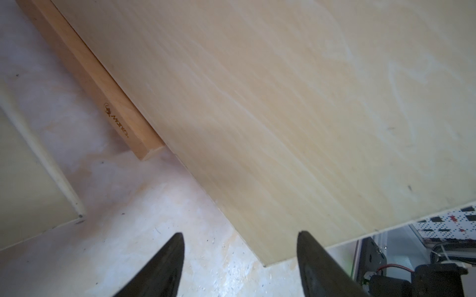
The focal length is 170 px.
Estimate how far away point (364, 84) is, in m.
0.087
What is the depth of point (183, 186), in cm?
22.1
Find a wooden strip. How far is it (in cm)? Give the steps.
Location: (80, 61)
Opposite edges: (78, 82), (101, 64)
Span in pixels = √((101 - 78)² + (82 - 64)²) = 29 px
True span ≈ 3.0 cm
Distance from the camera = focal length · true span / span in pixels = 170 · 3.0 / 29 = 17.6 cm
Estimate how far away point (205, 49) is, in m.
0.125
